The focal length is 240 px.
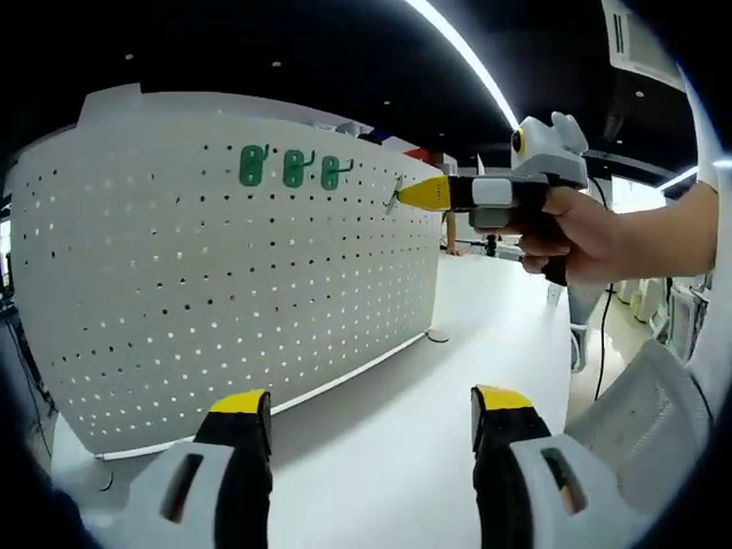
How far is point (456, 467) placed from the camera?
0.677ft

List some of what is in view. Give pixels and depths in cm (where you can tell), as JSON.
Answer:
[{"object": "green hook assembly", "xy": [329, 174], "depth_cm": 28.0}, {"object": "white table", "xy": [378, 458], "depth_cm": 22.9}, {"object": "white chair", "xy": [641, 406]}, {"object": "white pegboard", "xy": [206, 275], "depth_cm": 20.1}]

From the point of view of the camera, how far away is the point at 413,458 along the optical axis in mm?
228

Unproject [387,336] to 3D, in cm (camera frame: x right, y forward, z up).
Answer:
(3.4, 44.0, -10.6)

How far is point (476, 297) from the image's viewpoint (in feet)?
2.667

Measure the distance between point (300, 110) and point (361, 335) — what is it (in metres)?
3.228

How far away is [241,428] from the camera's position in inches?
2.74

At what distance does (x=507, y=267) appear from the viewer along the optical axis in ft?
4.728

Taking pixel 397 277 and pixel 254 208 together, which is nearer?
pixel 254 208

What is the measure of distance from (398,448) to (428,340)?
0.305m

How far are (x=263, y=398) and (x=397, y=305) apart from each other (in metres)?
0.363

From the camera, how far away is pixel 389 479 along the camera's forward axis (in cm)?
19.7

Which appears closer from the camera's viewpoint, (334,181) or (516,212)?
(516,212)

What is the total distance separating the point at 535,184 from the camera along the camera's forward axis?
0.149 meters

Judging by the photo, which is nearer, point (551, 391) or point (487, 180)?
point (487, 180)

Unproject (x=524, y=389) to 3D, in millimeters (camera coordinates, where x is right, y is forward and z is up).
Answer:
(273, 328, -193)

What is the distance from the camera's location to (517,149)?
0.580 feet

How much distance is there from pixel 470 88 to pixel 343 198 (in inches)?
135.36
